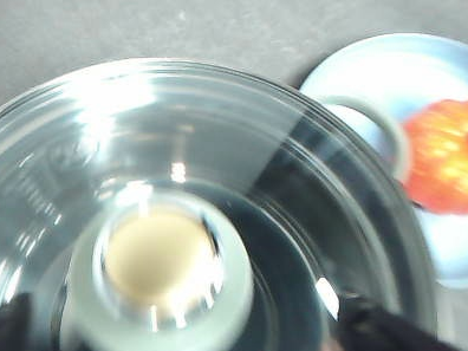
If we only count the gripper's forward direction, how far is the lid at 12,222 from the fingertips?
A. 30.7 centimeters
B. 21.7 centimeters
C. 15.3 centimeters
C
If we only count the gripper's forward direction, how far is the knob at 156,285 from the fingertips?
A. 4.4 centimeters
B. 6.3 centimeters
A
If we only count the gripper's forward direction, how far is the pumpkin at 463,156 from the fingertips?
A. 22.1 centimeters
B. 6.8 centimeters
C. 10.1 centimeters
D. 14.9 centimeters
A
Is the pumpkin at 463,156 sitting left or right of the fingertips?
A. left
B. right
B
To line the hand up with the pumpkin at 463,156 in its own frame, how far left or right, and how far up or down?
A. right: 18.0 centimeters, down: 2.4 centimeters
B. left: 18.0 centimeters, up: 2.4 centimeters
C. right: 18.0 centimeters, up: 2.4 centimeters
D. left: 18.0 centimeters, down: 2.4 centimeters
A
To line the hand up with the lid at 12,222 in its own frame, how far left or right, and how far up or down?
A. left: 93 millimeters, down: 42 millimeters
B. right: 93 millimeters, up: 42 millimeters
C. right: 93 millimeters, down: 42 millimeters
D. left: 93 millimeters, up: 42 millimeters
A
